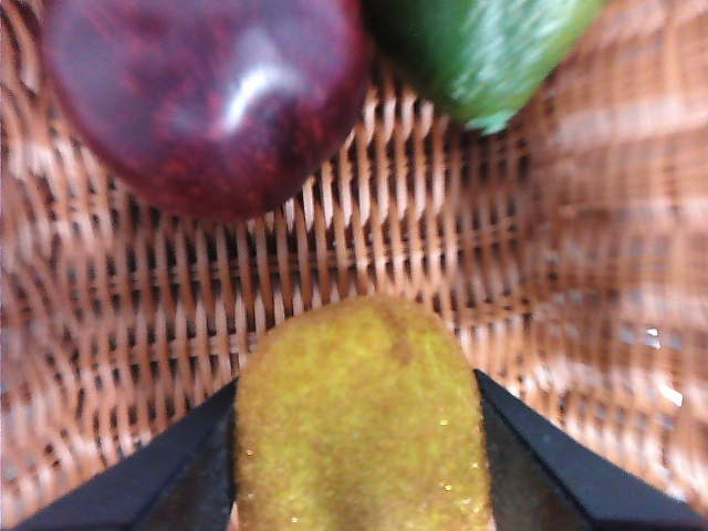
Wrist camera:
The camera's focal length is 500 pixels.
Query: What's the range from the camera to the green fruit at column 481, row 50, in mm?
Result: 95mm
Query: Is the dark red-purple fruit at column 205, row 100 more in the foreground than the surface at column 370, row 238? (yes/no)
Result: Yes
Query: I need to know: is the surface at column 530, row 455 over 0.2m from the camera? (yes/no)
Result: No
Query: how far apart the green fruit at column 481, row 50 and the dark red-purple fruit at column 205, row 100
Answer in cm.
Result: 5.2cm
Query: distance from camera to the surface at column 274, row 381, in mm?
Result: 96mm
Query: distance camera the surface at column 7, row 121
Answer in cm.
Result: 12.4cm
